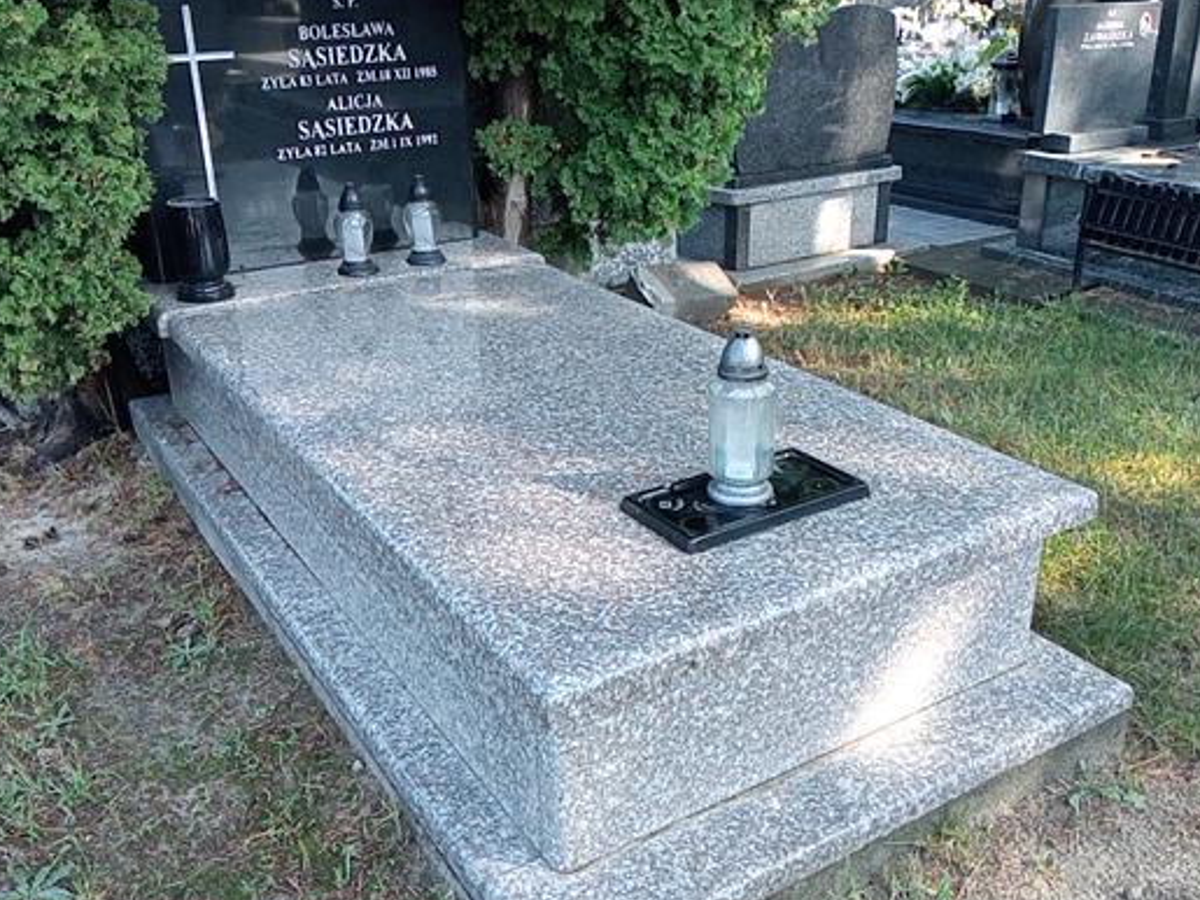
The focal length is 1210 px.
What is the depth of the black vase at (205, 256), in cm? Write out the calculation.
Opposite edges: (195, 195), (207, 303)
True span ≈ 27.0 cm
Span in pixels = sqrt((207 - 195)^2 + (303 - 195)^2) = 109 px
Distance from the camera = focal length * true span / span in pixels = 1210 * 27.0 / 109 = 299.7 cm
